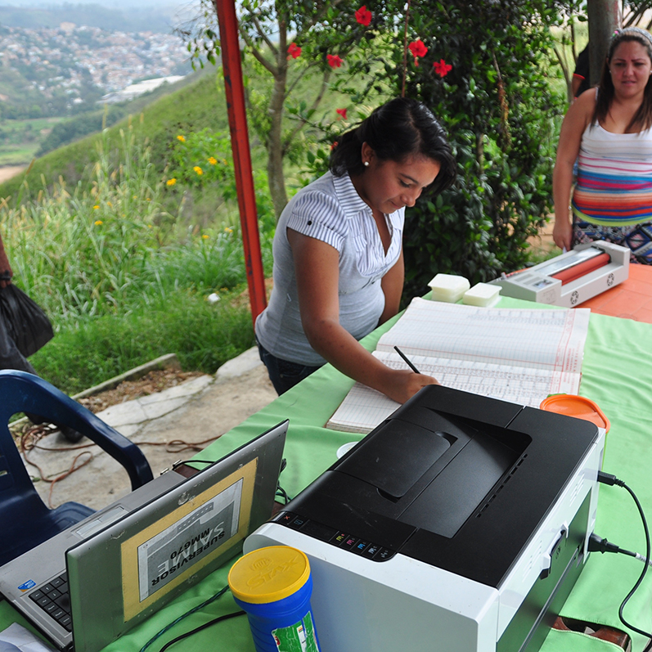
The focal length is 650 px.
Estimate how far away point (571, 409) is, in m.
1.23
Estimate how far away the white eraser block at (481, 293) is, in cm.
179.1
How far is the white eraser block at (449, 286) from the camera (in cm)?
184.1
